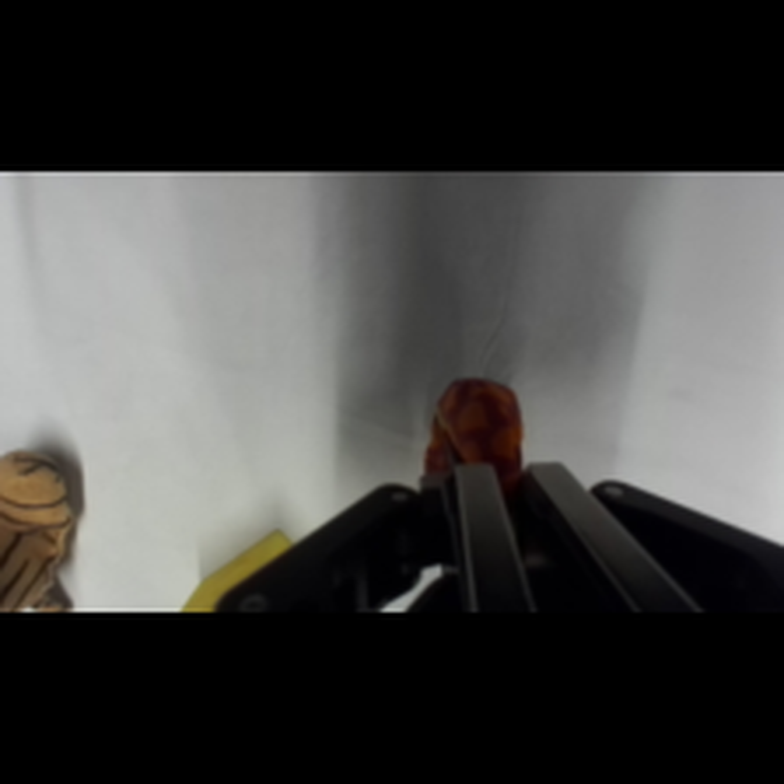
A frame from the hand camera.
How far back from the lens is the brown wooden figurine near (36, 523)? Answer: From where the picture was taken, the brown wooden figurine near (36, 523) is about 19.8 cm away.
